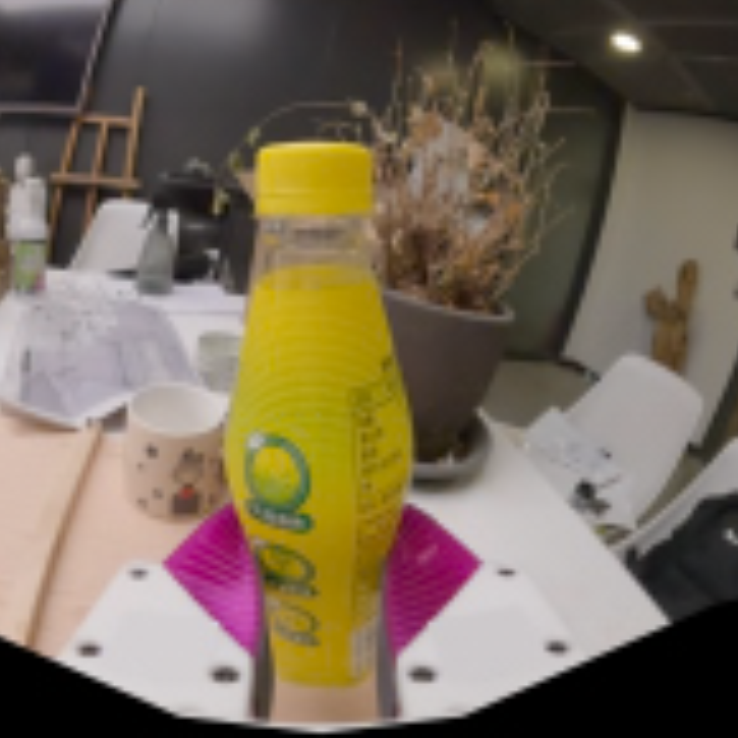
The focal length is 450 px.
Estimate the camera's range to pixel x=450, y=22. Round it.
approx. 88 inches
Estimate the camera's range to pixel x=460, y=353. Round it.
approx. 19 inches
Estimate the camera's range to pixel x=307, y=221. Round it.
approx. 4 inches
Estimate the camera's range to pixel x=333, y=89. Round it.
approx. 87 inches
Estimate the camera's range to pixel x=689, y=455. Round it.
approx. 116 inches
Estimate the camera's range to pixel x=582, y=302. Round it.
approx. 158 inches
